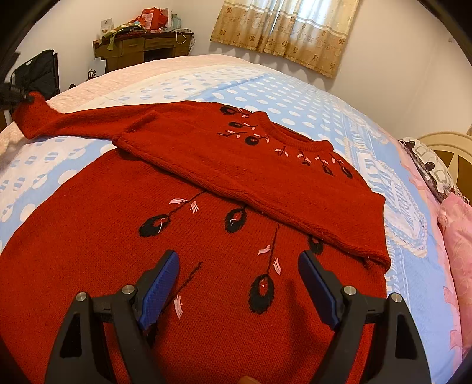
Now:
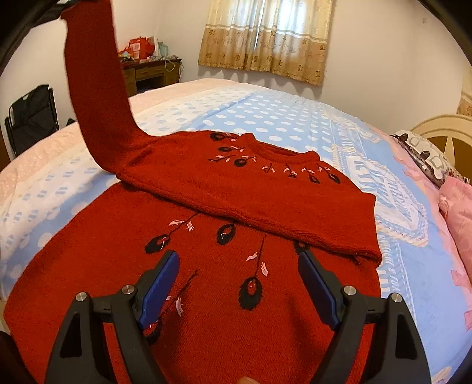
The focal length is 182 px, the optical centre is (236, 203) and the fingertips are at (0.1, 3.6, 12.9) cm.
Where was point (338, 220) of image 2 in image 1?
[351, 218]
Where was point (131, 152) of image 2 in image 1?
[131, 117]
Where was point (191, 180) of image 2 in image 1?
[197, 154]
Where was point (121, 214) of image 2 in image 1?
[116, 186]
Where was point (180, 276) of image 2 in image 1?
[181, 271]
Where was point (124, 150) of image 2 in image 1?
[123, 114]
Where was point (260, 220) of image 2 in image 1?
[274, 208]
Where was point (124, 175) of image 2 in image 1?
[121, 141]
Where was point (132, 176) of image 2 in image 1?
[130, 143]
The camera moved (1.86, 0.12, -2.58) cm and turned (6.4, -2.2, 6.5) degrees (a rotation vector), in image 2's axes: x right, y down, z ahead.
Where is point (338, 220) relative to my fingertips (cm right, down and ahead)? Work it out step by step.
Match in image 1: (351, 218)
Lens distortion: too large to triangulate
Depth ≈ 21.4 cm
Right of the camera ≈ 13.6 cm
Down from the camera ≈ 2.2 cm
From the fingertips = (right, down, depth) − fingertips = (13.6, 2.2, 21.4) − (0.1, 3.6, 12.9) = (13.5, -1.4, 8.5) cm
Is that point where the fingertips would close? no
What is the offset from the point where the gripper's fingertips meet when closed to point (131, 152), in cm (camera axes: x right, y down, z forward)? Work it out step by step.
Match in image 1: (131, 117)
Lens distortion: too large to triangulate
Depth ≈ 26.2 cm
Right of the camera ≈ -17.8 cm
Down from the camera ≈ -8.7 cm
From the fingertips = (right, down, depth) − fingertips = (-17.8, -8.7, 26.2) − (0.1, 3.6, 12.9) = (-17.9, -12.3, 13.3) cm
Is that point where the fingertips would close? no
